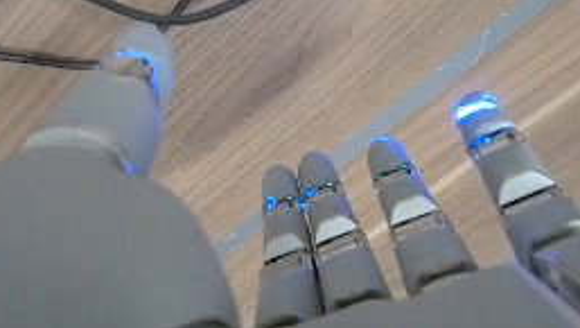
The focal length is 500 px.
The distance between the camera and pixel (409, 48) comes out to 33.5 centimetres.
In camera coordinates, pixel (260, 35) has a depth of 29.1 centimetres.
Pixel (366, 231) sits 42.7 centimetres from the camera.
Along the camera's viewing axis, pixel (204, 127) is 31.2 centimetres out.
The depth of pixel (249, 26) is 28.4 centimetres.
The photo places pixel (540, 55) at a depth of 38.3 centimetres.
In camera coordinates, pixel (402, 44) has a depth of 33.1 centimetres.
